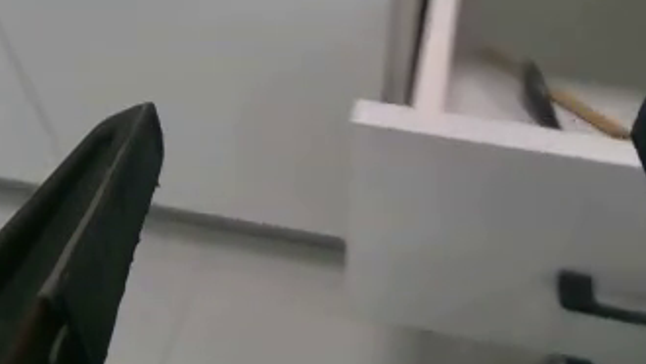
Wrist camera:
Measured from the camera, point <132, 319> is 85.6 cm away.
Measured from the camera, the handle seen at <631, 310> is 40.7 cm away.
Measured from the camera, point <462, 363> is 81.6 cm away.
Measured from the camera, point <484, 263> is 40.9 cm away.
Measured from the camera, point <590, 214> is 35.1 cm away.
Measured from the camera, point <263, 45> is 59.9 cm away.
